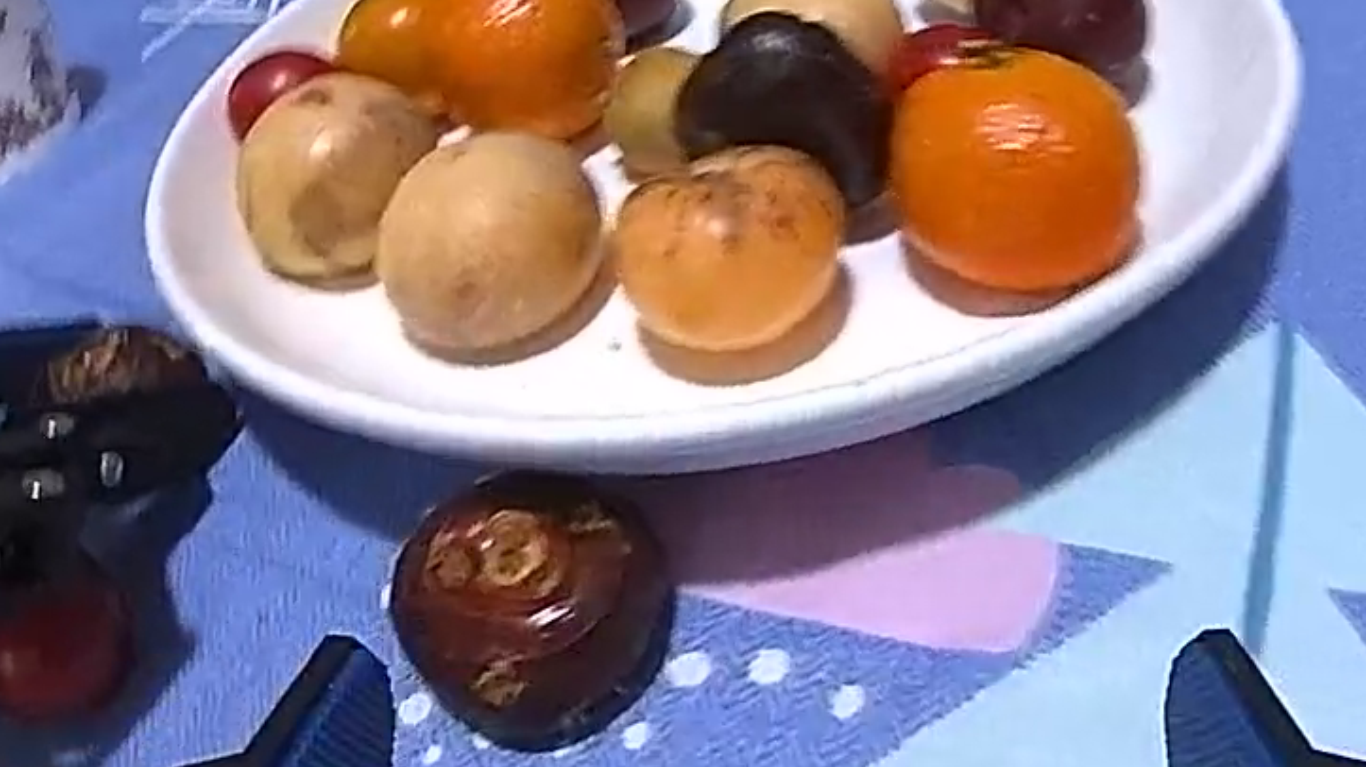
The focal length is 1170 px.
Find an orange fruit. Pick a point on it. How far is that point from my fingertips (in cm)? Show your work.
Where the fingertips would meet: pixel (793, 661), depth: about 12.9 cm
Orange fruit: pixel (1013, 148), depth: about 18.9 cm
Forward = object depth - fingertip depth = 18.9 - 12.9 = 6.0 cm
Right of the fingertips: about 3.7 cm
Down from the fingertips: about -6.8 cm
Straight-line distance = sqrt(forward^2 + right^2 + down^2) = sqrt(6.0^2 + 3.7^2 + (-6.8)^2) = 9.8 cm
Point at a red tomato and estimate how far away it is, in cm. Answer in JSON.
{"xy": [46, 658], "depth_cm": 16.2}
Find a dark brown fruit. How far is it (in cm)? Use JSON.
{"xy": [529, 599], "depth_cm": 16.0}
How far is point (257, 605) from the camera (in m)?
0.190
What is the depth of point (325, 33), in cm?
29.7
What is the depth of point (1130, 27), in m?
0.235
